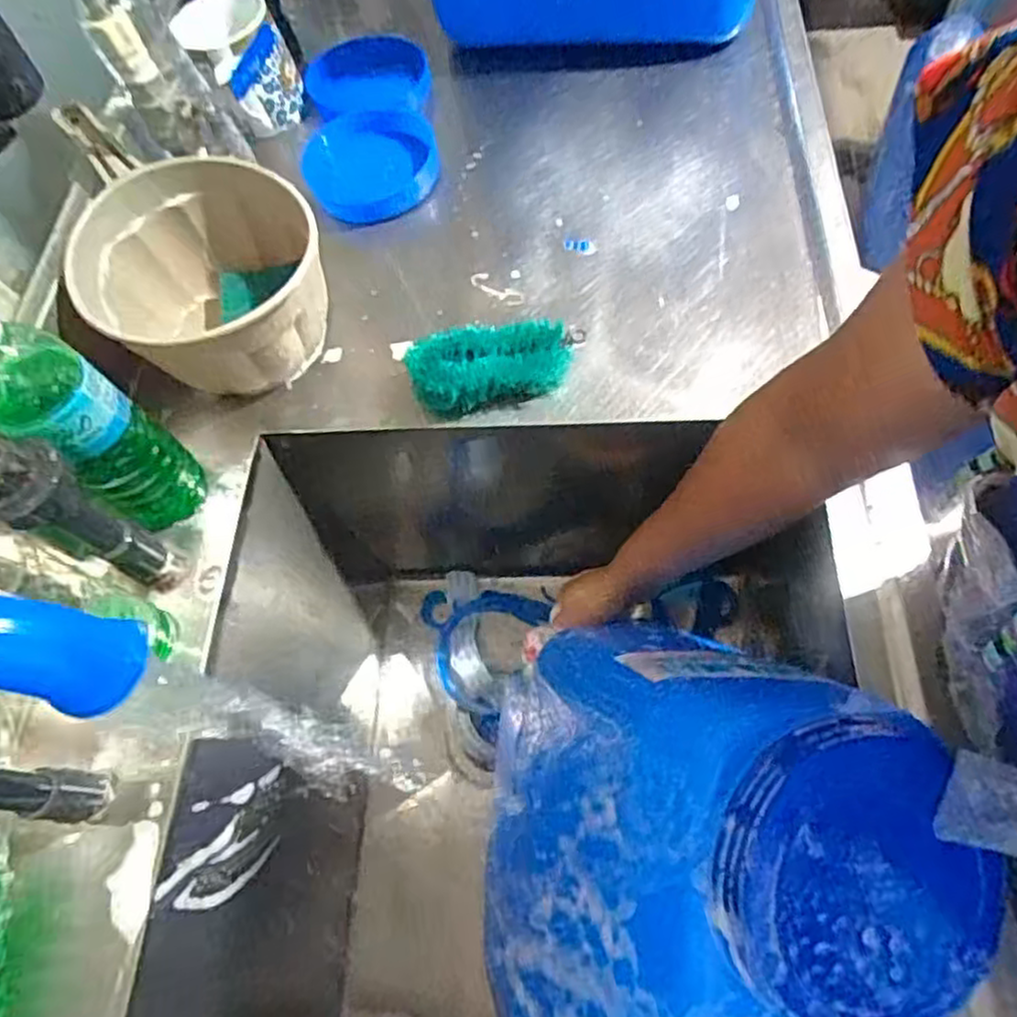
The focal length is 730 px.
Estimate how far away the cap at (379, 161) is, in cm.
67.8
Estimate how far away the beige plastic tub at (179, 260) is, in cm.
56.2
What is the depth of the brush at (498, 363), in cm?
55.8
